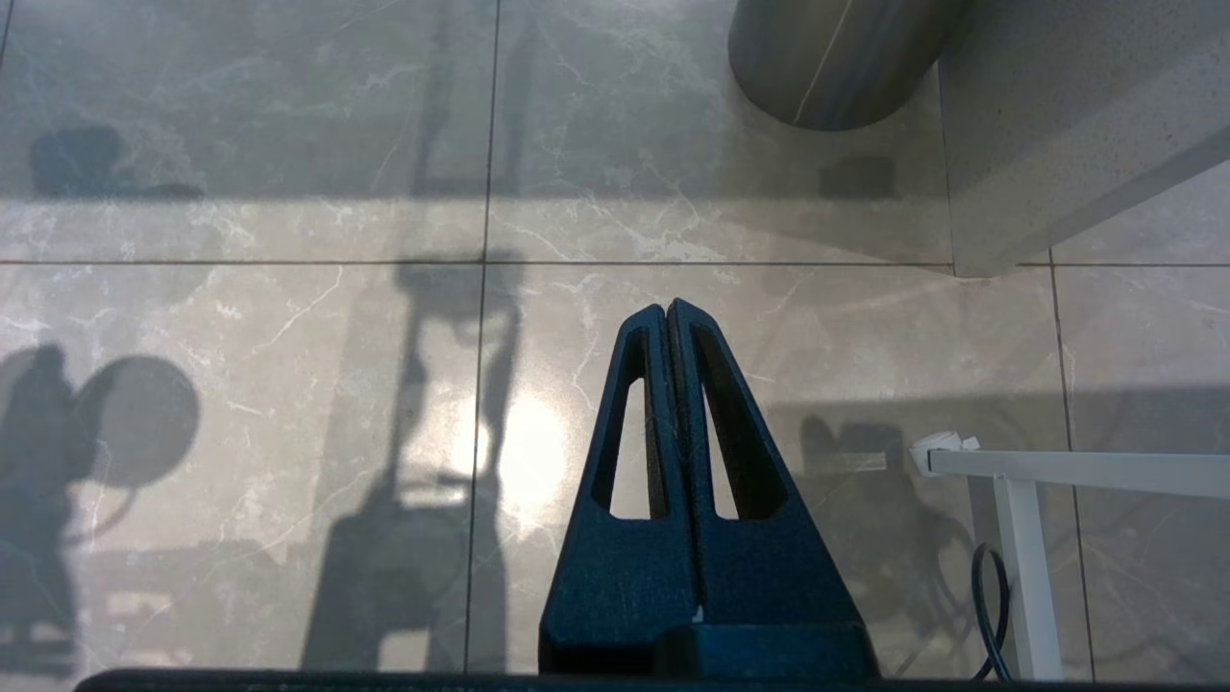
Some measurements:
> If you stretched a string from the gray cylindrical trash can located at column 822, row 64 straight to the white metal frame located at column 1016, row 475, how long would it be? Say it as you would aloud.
Forty centimetres.
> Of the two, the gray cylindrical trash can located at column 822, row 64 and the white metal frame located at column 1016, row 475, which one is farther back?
The gray cylindrical trash can.
